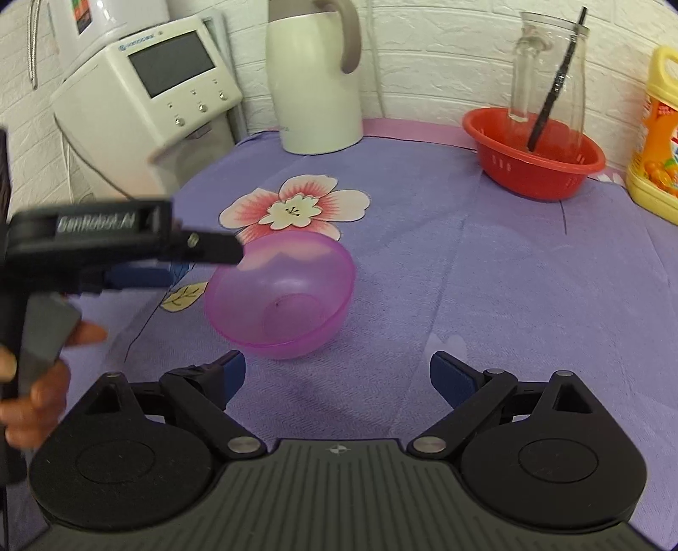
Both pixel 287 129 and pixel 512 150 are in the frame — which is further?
pixel 287 129

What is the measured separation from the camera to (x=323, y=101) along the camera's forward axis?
0.376 metres

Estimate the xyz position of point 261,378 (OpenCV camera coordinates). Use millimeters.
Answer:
(-53, 69, 198)

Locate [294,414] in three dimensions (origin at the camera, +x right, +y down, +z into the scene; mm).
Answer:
(-28, 85, 179)

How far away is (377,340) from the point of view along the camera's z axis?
0.209 m

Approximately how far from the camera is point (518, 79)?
0.240m

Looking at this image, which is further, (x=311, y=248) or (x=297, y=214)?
(x=297, y=214)

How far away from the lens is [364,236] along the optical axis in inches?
11.25

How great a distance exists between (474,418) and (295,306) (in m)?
0.186

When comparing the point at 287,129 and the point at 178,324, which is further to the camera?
the point at 287,129

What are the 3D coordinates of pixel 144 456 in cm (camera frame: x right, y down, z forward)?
(-3.7, 3.4, 4.4)

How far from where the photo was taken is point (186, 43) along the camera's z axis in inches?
15.79

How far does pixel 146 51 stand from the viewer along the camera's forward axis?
0.343 meters

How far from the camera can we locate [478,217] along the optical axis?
0.943 feet

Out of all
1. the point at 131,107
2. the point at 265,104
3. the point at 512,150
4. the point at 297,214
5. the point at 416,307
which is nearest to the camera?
the point at 416,307

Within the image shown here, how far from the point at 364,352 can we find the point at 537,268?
0.543 ft

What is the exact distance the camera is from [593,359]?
16.7 cm

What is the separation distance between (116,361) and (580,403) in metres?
0.304

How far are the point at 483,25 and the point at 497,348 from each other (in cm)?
42.3

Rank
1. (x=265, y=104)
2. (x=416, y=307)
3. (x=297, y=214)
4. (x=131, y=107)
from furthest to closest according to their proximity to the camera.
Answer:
(x=265, y=104) > (x=131, y=107) > (x=297, y=214) > (x=416, y=307)

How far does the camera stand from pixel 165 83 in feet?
1.276

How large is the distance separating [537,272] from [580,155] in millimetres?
202

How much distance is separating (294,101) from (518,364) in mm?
399
